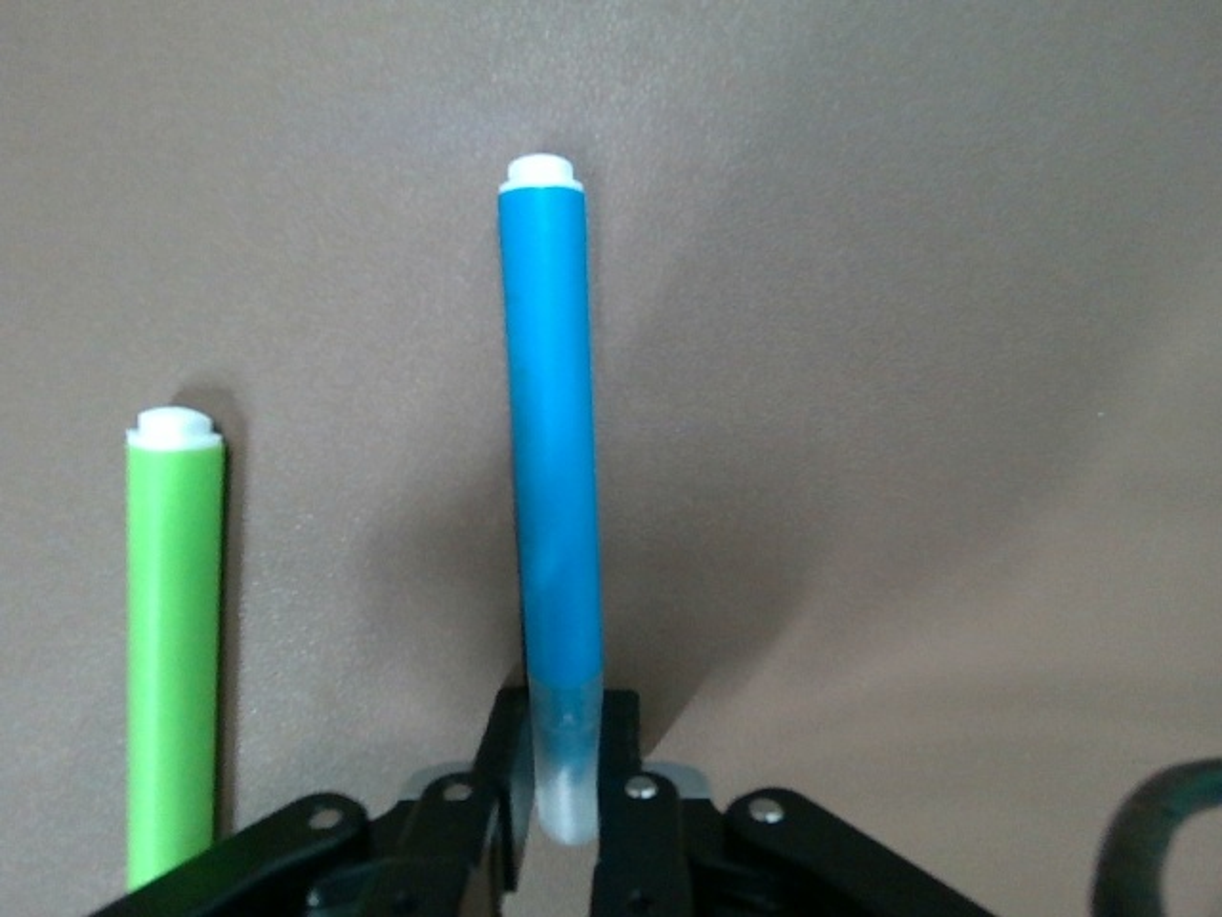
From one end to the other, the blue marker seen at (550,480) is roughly 13.2 centimeters.
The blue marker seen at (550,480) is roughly 1.5 centimeters across.
